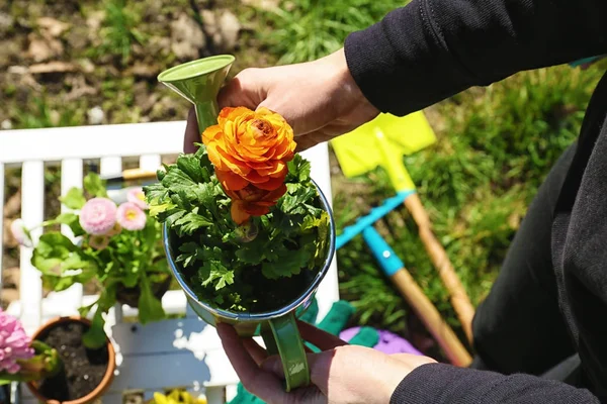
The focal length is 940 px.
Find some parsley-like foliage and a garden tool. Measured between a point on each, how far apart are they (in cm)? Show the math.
Parsley-like foliage: pixel (245, 247), depth ≈ 77.3 cm
Garden tool: pixel (388, 156), depth ≈ 136.1 cm
Gap across the image ≈ 20.1 cm
Depth gap = 136.1 - 77.3 = 58.8 cm
Straight-line distance = sqrt(gap across the image^2 + depth gap^2) = sqrt(20.1^2 + 58.8^2) = 62.1 cm
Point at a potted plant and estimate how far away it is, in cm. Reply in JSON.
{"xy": [247, 228], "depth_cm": 74.9}
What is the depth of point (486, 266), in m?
1.446
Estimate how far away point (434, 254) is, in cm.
135.8
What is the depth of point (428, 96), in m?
0.882
